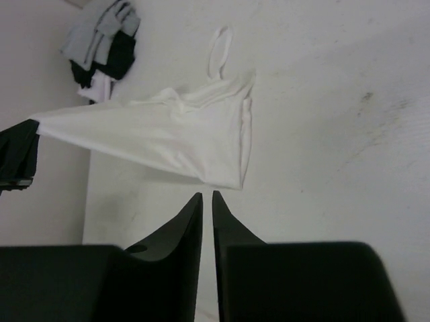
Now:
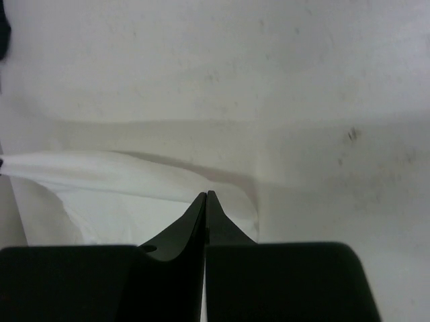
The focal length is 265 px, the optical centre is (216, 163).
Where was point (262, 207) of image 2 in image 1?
[303, 155]
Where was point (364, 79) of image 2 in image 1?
[377, 62]
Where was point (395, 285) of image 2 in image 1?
[397, 196]
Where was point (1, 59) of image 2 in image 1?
[120, 78]
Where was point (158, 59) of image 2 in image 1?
[243, 65]
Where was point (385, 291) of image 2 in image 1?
[391, 203]
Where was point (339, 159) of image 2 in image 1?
[360, 112]
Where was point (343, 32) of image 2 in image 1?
[365, 38]
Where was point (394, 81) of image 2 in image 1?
[394, 61]
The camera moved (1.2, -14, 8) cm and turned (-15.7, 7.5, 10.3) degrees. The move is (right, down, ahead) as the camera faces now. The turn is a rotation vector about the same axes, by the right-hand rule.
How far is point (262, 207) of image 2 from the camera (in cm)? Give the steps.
Match in image 1: (303, 155)
Lens distortion: small
Without the rotation = (303, 155) rotated by (15.7, -7.5, -10.3) degrees = (260, 69)
Disparity in y = 69 - 207 = -138 px
Pixels from centre = 69 - 163 = -94 px
Depth = (focal length * move down - pixels from centre * move ahead) / disparity = (265 * (-14) - (-94) * 8) / (-138) = (-3710 - (-752)) / (-138) = -2958 / (-138) = 21.4 cm
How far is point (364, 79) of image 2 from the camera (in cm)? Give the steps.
Match in image 1: (377, 62)
Lens distortion: small
Without the rotation = (377, 62) rotated by (15.7, -7.5, -10.3) degrees = (327, -51)
Disparity in y = -51 - 79 = -130 px
Pixels from centre = -51 - 163 = -214 px
Depth = (focal length * move down - pixels from centre * move ahead) / disparity = (265 * (-14) - (-214) * 8) / (-130) = (-3710 - (-1712)) / (-130) = -1998 / (-130) = 15.4 cm
